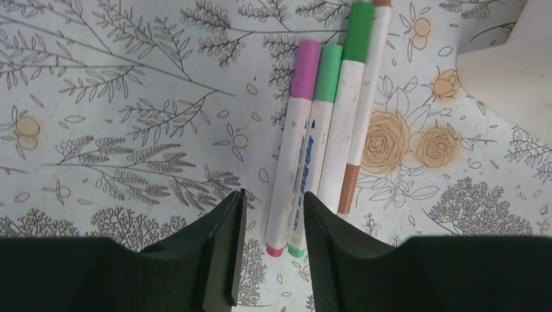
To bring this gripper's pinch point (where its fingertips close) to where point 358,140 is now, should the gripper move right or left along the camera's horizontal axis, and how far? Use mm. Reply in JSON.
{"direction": "right", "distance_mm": 48}

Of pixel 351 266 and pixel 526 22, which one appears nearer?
pixel 351 266

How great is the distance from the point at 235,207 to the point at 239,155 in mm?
48

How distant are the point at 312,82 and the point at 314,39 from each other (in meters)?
0.025

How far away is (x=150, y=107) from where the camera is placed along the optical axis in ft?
0.482

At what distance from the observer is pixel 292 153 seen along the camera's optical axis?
0.154 meters

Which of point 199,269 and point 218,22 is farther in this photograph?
point 218,22

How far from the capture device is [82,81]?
0.458 feet

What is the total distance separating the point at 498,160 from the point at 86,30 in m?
0.259

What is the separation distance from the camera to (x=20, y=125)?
0.139 meters

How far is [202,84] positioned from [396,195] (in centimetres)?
13.7

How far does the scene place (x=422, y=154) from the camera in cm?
17.9

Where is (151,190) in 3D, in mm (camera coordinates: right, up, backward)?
(-70, -18, -155)

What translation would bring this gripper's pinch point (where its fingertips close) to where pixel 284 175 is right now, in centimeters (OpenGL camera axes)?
(0.6, 0.9, -1.3)

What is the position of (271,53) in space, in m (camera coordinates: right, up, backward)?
(-0.003, 0.057, -0.152)

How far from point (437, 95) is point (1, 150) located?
0.243m

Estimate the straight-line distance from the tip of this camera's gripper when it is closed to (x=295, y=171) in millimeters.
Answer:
21

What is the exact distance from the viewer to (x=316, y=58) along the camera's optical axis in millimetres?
147

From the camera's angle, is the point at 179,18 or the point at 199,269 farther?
the point at 179,18

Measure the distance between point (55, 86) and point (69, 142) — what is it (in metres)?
0.028

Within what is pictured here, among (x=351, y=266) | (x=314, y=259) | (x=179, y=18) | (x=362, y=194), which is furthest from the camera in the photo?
(x=362, y=194)

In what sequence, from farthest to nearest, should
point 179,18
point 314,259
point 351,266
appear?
point 179,18, point 314,259, point 351,266

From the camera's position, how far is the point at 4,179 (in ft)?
0.466

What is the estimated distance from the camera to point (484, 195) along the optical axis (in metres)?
0.193

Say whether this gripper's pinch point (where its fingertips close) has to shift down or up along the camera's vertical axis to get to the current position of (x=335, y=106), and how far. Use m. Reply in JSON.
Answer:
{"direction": "up", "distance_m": 0.047}

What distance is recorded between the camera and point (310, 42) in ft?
0.475

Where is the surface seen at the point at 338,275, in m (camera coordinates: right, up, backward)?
(0.014, -0.026, -0.062)
